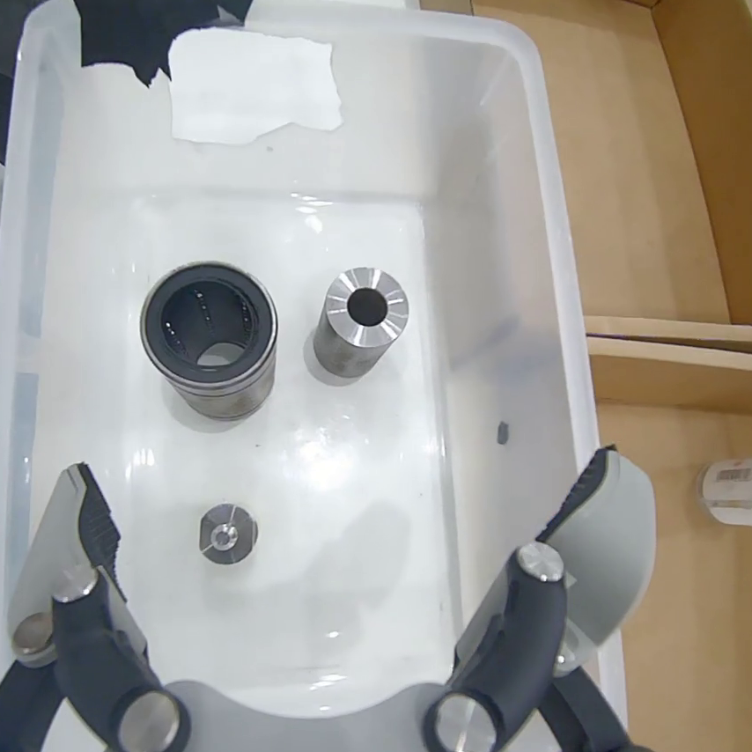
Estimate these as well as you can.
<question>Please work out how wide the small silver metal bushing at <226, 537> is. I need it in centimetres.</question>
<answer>2.5 cm</answer>
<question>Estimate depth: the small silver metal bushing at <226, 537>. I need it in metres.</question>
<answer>0.172 m</answer>
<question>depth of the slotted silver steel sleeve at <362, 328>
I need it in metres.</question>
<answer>0.188 m</answer>
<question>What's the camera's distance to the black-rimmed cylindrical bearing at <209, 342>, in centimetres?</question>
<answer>22.1 cm</answer>
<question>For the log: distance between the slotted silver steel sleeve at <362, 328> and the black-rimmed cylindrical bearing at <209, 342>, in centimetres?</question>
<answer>8.4 cm</answer>
